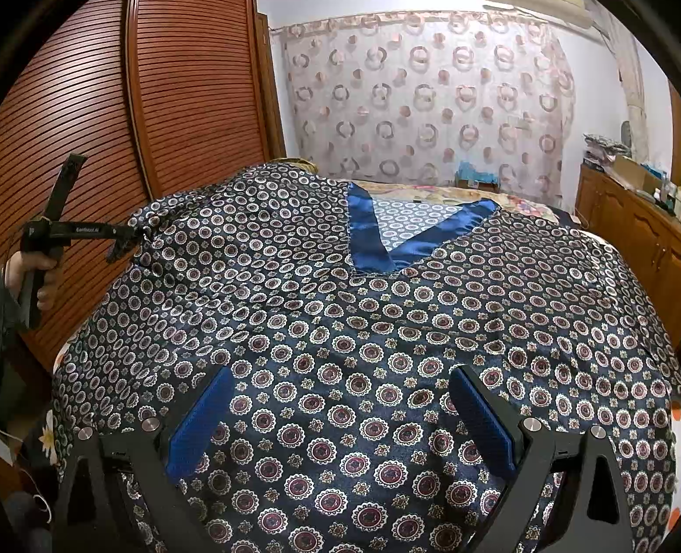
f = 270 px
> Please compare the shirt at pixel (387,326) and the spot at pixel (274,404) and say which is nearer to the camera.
the spot at pixel (274,404)
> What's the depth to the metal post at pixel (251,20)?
not in view
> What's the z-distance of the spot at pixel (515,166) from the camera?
161cm
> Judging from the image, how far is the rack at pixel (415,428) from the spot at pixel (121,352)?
rack not found
